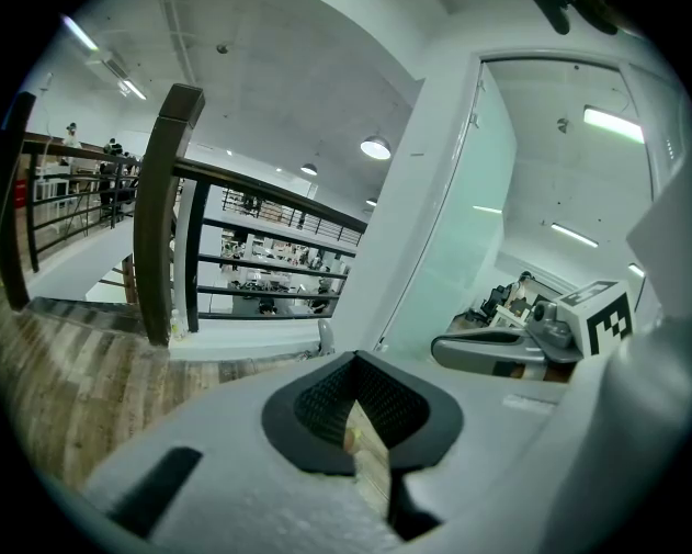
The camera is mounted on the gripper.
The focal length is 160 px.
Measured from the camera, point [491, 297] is 309 cm away.
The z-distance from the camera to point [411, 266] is 72 cm.
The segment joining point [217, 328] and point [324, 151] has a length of 539 cm.
